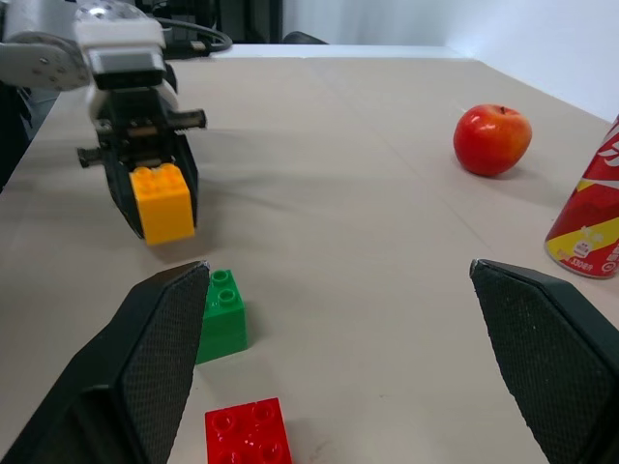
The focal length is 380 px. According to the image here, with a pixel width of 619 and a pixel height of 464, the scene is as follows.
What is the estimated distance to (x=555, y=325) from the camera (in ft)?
0.231

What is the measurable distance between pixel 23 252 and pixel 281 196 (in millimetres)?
206

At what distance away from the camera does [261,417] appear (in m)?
0.169

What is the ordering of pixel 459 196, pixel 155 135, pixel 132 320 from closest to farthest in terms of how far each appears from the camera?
pixel 132 320 < pixel 155 135 < pixel 459 196

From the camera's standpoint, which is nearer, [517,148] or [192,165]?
[192,165]

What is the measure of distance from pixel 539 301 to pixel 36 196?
38.3cm

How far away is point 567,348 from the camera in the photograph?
0.067 m

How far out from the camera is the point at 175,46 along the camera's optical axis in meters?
0.259

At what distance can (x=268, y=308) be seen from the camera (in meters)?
0.256

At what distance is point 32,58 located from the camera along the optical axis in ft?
0.884

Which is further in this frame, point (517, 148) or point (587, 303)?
point (517, 148)

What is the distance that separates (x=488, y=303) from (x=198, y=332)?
0.233 ft

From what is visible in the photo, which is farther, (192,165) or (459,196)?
(459,196)

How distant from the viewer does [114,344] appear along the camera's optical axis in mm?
63

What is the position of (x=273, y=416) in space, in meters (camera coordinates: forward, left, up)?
(0.167, 0.014, -0.081)

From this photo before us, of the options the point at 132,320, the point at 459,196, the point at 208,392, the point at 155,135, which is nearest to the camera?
the point at 132,320

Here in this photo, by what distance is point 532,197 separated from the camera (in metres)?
0.398

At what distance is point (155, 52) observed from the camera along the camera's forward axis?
0.236m

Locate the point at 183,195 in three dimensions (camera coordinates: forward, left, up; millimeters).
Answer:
(243, 77, 22)

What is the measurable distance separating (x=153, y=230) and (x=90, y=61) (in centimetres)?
10.5

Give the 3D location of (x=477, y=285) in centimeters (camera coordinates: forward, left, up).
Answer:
(9.9, -4.4, -1.4)

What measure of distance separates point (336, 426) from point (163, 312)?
16.0cm

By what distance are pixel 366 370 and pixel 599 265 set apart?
215mm
